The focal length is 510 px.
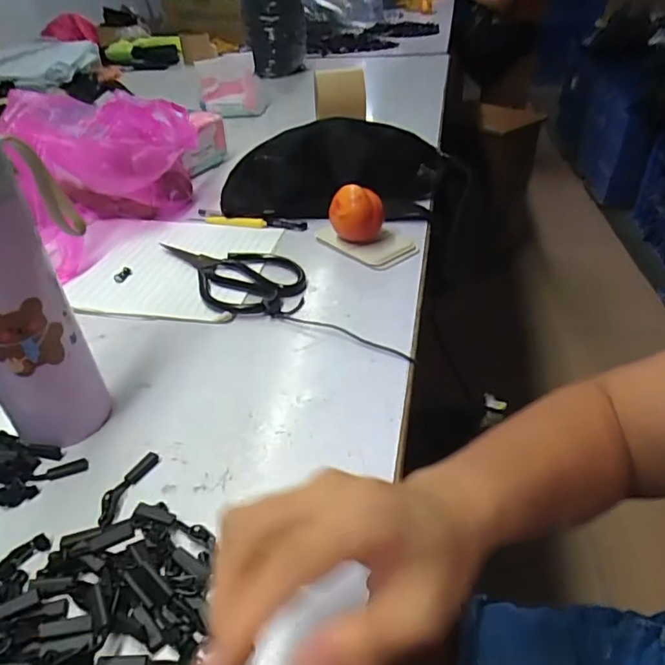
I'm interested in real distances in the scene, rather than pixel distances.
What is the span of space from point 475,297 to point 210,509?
6.089ft

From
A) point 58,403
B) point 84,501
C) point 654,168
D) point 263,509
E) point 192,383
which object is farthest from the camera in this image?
point 654,168

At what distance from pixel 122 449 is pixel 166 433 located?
0.097 feet

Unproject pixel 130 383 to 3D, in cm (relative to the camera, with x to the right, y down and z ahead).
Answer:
(-15.9, 4.0, 40.0)

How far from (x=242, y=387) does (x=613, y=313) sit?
1.976 metres

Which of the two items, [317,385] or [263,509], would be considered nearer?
[263,509]

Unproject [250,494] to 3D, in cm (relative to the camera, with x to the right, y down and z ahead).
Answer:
(-5.1, 10.1, 31.6)

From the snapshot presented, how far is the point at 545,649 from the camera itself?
37.6 centimetres

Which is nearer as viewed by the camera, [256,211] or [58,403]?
[58,403]

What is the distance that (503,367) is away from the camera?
6.704 ft

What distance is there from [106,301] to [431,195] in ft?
1.341

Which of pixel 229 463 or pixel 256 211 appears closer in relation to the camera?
pixel 229 463

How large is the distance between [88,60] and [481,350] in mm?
1605

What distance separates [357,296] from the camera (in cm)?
49.1

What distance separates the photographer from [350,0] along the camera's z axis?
2001mm

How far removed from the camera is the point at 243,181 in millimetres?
610

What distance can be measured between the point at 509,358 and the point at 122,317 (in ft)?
5.971

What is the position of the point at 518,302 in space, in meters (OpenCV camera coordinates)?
(0.753, -0.122, 2.066)

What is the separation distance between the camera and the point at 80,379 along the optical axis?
36.5cm

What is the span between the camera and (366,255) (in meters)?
0.534

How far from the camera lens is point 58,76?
3.677 ft

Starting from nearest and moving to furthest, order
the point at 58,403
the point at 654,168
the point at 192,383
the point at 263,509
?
1. the point at 263,509
2. the point at 58,403
3. the point at 192,383
4. the point at 654,168

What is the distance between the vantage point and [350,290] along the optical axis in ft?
1.637
